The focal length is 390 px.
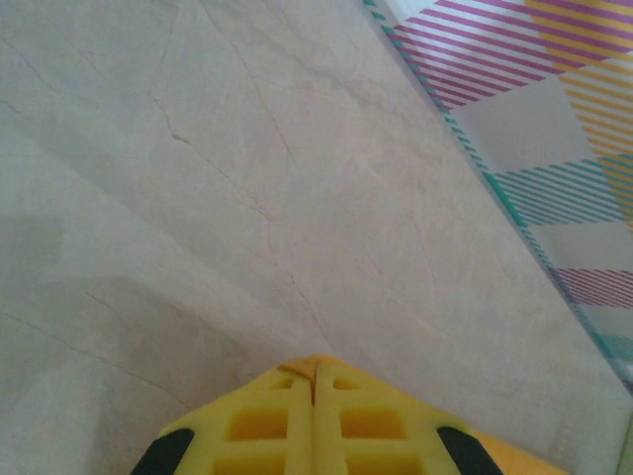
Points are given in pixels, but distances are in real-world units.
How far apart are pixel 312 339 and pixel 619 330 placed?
0.504 m

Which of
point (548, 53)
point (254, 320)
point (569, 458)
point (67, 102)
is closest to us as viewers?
point (67, 102)

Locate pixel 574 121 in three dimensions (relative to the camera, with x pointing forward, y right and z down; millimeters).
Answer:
(293, 201, -90)

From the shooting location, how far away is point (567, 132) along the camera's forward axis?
304mm

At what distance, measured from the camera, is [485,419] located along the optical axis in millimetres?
355

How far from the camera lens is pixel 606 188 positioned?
0.333m

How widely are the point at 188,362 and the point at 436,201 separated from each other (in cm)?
22.2

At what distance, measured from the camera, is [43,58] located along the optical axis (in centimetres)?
15.7

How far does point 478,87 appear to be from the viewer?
0.306m

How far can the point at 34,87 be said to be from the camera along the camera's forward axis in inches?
6.14

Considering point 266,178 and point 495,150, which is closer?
point 266,178

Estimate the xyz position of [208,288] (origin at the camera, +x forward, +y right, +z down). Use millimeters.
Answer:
(199, -53, 25)

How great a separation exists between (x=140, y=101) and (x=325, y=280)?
0.466 ft

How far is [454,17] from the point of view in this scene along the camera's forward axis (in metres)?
0.269

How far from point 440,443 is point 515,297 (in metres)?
0.379

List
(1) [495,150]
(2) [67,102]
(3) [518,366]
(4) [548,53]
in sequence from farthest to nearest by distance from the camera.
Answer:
(3) [518,366] > (1) [495,150] > (4) [548,53] > (2) [67,102]

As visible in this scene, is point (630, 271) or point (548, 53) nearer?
point (548, 53)

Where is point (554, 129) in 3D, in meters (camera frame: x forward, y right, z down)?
(0.307, 0.194, -0.088)

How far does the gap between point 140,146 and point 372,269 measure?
0.164m

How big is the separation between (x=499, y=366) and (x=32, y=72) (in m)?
0.412

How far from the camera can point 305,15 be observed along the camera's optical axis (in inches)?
9.31

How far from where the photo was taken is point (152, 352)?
18.3cm

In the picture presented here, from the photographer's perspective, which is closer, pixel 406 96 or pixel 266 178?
pixel 266 178
